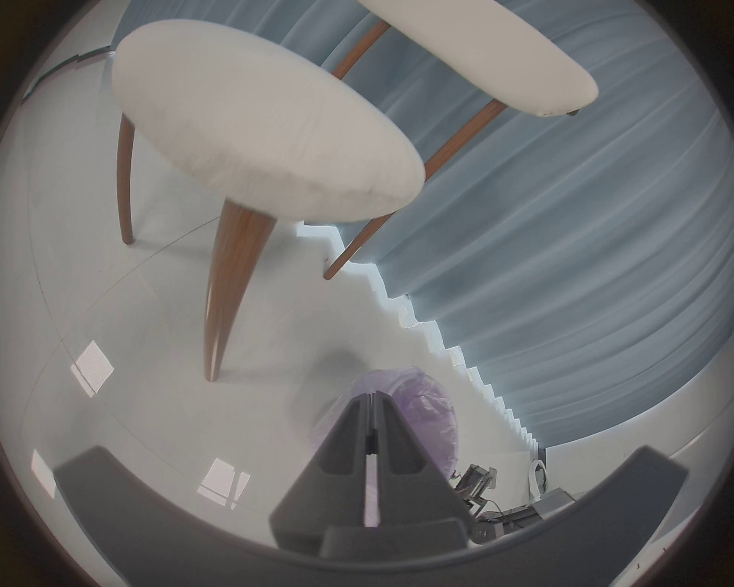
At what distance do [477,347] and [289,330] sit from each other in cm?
83.3

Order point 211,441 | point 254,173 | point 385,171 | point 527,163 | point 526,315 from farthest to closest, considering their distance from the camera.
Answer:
point 526,315, point 527,163, point 211,441, point 385,171, point 254,173

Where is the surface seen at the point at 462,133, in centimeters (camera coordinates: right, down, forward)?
(16.9, -28.2, 26.7)

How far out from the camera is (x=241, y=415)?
31.5 cm

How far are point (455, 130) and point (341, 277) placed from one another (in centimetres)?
56.4

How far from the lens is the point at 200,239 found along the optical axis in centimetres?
40.4

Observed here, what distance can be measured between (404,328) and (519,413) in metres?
1.146

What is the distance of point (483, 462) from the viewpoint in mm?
704

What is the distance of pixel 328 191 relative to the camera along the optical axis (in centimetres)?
6.2

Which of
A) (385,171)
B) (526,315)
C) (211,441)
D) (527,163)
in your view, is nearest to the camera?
(385,171)

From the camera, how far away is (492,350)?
80.2 centimetres

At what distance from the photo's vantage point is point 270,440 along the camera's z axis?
0.324 metres

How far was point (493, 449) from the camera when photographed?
807 mm

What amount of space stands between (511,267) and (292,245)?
694 millimetres

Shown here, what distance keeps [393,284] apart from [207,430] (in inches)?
25.72

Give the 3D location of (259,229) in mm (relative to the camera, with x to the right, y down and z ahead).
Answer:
(-51, -31, 84)

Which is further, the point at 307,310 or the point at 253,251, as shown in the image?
the point at 307,310

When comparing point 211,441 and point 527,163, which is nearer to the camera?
point 211,441

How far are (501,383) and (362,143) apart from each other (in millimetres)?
1241

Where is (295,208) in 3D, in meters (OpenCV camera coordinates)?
(-0.024, -0.029, 0.062)

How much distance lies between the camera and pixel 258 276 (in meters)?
0.482

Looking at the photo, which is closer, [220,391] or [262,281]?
[220,391]

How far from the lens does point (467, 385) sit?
2.956 feet
